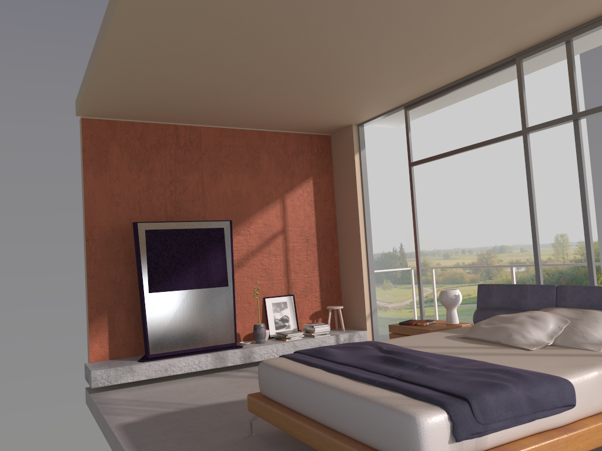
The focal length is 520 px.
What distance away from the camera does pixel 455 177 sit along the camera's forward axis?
2347cm

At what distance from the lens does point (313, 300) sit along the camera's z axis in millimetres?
7471

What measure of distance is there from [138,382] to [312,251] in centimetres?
292

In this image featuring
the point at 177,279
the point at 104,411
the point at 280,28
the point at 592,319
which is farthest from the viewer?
the point at 177,279

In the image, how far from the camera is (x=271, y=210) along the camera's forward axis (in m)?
7.27

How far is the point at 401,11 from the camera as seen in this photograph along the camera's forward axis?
4.02 metres

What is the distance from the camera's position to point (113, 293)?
243 inches

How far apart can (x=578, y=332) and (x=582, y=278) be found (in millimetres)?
21189

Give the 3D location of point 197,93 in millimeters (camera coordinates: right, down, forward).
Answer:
(-1120, -1425, 5629)

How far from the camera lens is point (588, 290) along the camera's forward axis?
13.3ft

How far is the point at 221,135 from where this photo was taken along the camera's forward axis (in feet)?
23.0

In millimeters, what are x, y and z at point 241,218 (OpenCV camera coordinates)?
(-807, -91, 7047)

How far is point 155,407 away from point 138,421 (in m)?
0.42

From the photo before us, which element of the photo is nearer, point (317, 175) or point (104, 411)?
point (104, 411)

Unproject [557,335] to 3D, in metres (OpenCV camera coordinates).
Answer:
(1.84, 0.79, 3.74)

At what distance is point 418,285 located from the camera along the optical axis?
21.1 ft

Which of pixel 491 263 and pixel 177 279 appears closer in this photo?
pixel 177 279

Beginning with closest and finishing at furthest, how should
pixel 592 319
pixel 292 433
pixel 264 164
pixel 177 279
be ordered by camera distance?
pixel 292 433 → pixel 592 319 → pixel 177 279 → pixel 264 164

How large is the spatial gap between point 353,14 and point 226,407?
3.54 m

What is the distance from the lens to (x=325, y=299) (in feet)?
24.8

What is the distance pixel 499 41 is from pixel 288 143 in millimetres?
3444

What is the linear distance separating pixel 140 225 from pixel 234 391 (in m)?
2.17

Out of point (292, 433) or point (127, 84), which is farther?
point (127, 84)
